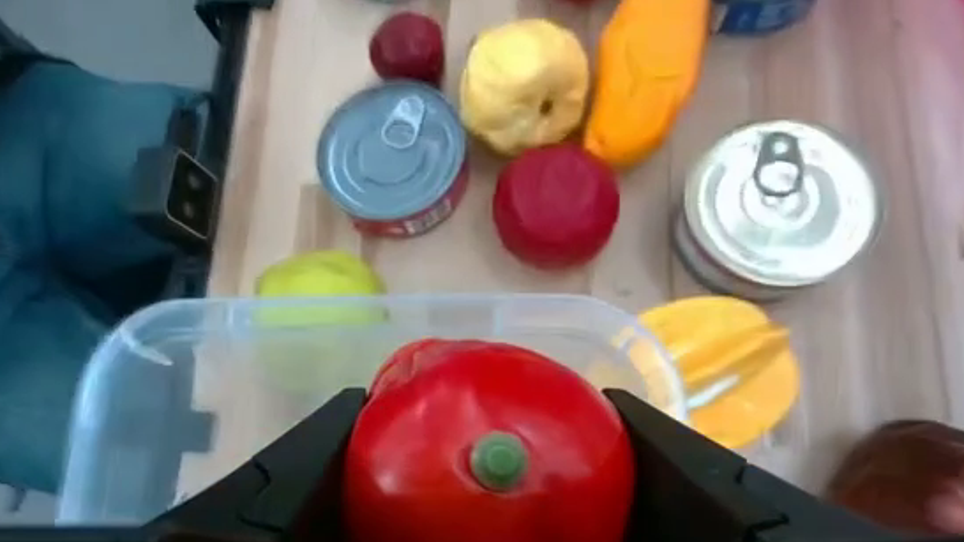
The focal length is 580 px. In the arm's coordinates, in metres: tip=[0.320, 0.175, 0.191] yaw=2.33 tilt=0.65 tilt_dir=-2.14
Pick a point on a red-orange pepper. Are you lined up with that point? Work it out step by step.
Red-orange pepper: at (488, 477)
Spot straight below the gripper: (479, 414)
Error right in the picture ≈ 0.005 m
Error up in the picture ≈ -0.011 m
Picture right, in the arm's axes = (cos(yaw), sin(yaw)) = (cos(2.33), sin(2.33)) = (-0.688, 0.725)
Picture up, in the arm's axes = (-sin(yaw), cos(yaw)) = (-0.725, -0.688)
Move = error right × picture right + error up × picture up = 0.005 × (-0.688, 0.725) + (-0.011) × (-0.725, -0.688) = (0.005, 0.011) m
Target = tip + move = (0.320, 0.175) + (0.005, 0.011) = (0.325, 0.186) m
Length of the move = √(0.005² + 0.011²) = 0.012 m
Lined up (within 0.02 m)? 0.012 < 0.02, so yes
